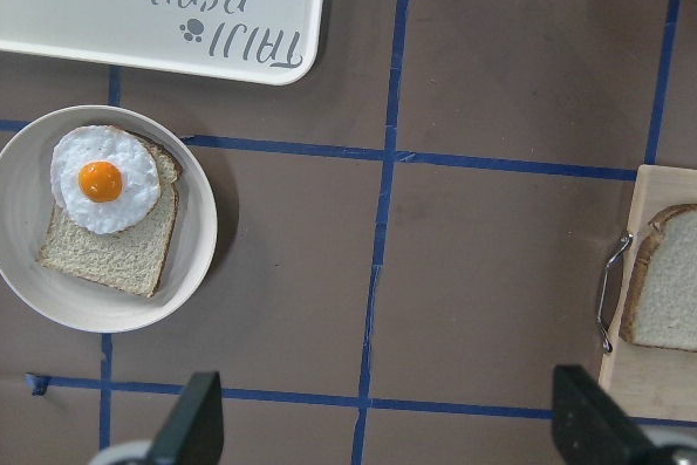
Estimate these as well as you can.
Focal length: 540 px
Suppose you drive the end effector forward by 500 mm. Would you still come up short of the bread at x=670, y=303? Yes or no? no
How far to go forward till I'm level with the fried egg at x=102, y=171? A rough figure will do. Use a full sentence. Along the gripper's pointing direction, the fried egg at x=102, y=171 lies ahead of the fingertips by 295 mm.
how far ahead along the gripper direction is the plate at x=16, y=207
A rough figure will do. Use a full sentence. The forward distance from the fingertips along the tool axis to the plate at x=16, y=207 is 318 mm.
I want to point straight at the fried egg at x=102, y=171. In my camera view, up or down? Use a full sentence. Seen from the hand camera, aiming at the fried egg at x=102, y=171 calls for a shift up.
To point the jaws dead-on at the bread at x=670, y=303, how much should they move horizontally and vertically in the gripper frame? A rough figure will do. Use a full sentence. Aligning the claw with the bread at x=670, y=303 in the tool frame takes 280 mm to the right and 85 mm down.
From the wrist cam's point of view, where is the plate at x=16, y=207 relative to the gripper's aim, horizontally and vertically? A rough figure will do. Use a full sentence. The horizontal and vertical correction to target the plate at x=16, y=207 is 300 mm to the left and 2 mm up.
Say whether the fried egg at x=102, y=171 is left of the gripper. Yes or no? yes
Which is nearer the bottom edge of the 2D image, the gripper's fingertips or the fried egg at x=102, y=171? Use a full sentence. The gripper's fingertips are nearer the bottom of the 2D image than the fried egg at x=102, y=171.
